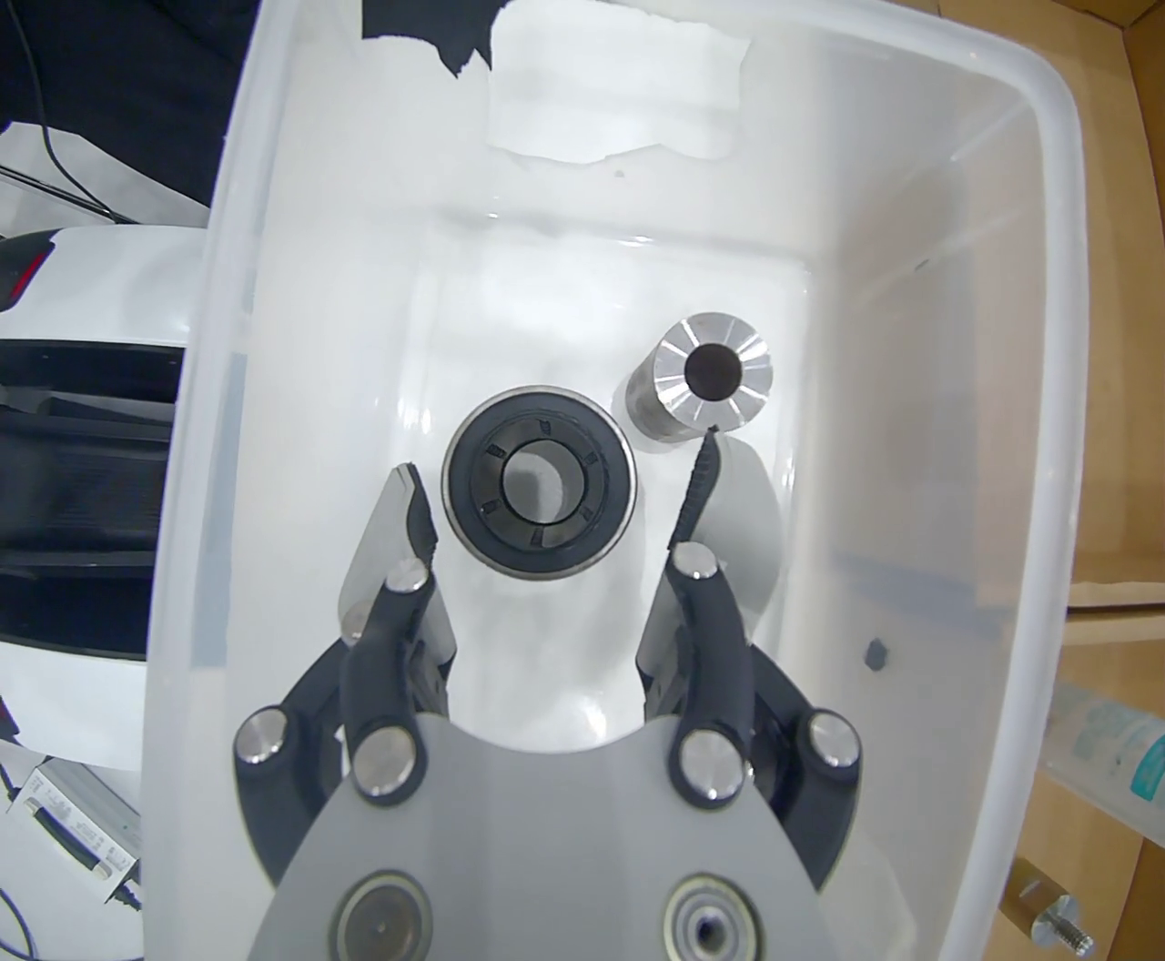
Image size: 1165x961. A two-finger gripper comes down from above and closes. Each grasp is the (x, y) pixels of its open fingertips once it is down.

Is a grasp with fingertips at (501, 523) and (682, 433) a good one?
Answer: No

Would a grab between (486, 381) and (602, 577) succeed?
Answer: Yes

